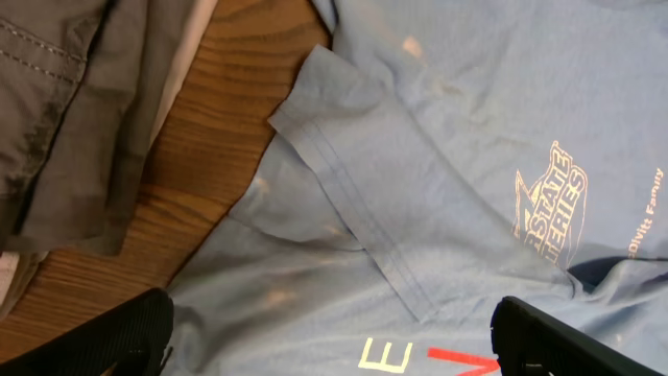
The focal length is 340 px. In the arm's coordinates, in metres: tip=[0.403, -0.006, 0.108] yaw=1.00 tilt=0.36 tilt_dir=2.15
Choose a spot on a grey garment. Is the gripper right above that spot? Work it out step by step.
Grey garment: at (77, 210)
Spot straight below the gripper: (305, 219)
Gap right in the picture ~ -0.093 m
Gap up in the picture ~ 0.020 m
Picture right, in the arm's axes = (cos(yaw), sin(yaw)) = (cos(1.00), sin(1.00)) = (0.540, 0.841)
Picture up, in the arm's axes = (-sin(yaw), cos(yaw)) = (-0.841, 0.540)
Move = gap right * picture right + gap up * picture up = -0.093 * (0.540, 0.841) + 0.020 * (-0.841, 0.540) = (-0.067, -0.067) m
Goal = tip + move = (0.403, -0.006) + (-0.067, -0.067) = (0.336, -0.073) m
Distance to move = sqrt((-0.067)**2 + (-0.067)**2) = 0.095 m
Lined up (within 0.02 m)? 0.095 >= 0.02, so no
